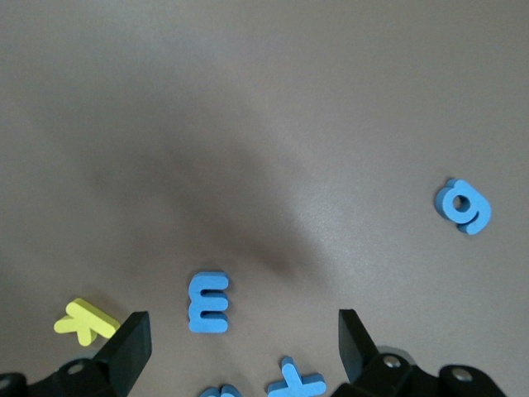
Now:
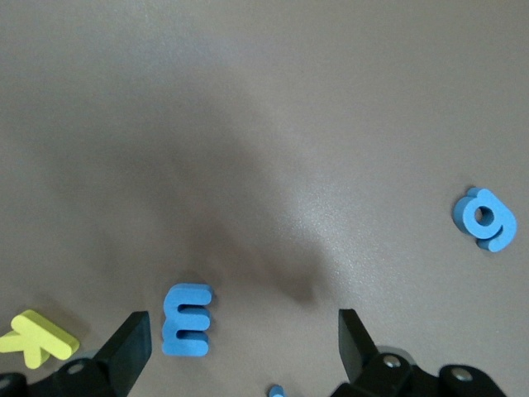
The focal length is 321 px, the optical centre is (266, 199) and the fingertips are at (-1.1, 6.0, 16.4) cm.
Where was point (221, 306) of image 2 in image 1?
[237, 291]
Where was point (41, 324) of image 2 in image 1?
[89, 309]
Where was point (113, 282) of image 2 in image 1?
[145, 272]
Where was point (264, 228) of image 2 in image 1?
[270, 222]
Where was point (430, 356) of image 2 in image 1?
[420, 328]
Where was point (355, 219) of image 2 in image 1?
[349, 211]
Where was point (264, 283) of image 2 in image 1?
[272, 270]
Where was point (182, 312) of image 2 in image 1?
[204, 296]
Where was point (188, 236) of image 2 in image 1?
[206, 231]
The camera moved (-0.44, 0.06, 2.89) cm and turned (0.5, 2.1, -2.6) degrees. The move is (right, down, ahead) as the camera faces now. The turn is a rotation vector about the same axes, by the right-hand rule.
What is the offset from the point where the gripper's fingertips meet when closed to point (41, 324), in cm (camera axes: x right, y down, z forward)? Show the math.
In image 1: (89, 309)
Lens distortion: small
Without the rotation = (89, 309) rotated by (-0.5, -2.1, 2.6) degrees = (68, 306)
Shift in x = 68 - 41 = 27 px
Pixels from centre = 68 - 266 = -198 px
Depth = (focal length * move right - pixels from centre * move ahead) / shift = (321 * (-0.44) - (-198) * 2.89) / 27 = (-141.24 - (-572.22)) / 27 = 430.98 / 27 = 16.0 cm
Right of the camera = (x - centre x) * depth / focal length = (41 - 266) * 16.0 / 321 = -11.2 cm
Down from the camera = (y - centre y) * depth / focal length = (324 - 199) * 16.0 / 321 = 6.2 cm
Offset = (right, down, depth) - fingertips = (-11.2, 6.2, 16.0) - (-1.1, 6.0, 16.4) = (-10.1, 0.2, -0.4) cm
Between the fingers? no
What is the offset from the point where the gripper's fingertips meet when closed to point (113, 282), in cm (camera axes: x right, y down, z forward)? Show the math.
In image 1: (145, 272)
Lens distortion: small
Without the rotation = (145, 272) rotated by (-0.5, -2.1, 2.6) degrees = (128, 270)
Shift in x = 128 - 113 = 15 px
Pixels from centre = 128 - 266 = -138 px
Depth = (focal length * move right - pixels from centre * move ahead) / shift = (321 * (-0.44) - (-138) * 2.89) / 15 = (-141.24 - (-398.82)) / 15 = 257.58 / 15 = 17.2 cm
Right of the camera = (x - centre x) * depth / focal length = (113 - 266) * 17.2 / 321 = -8.2 cm
Down from the camera = (y - centre y) * depth / focal length = (282 - 199) * 17.2 / 321 = 4.4 cm
Offset = (right, down, depth) - fingertips = (-8.2, 4.4, 17.2) - (-1.1, 6.0, 16.4) = (-7.1, -1.6, 0.8) cm
Between the fingers? no
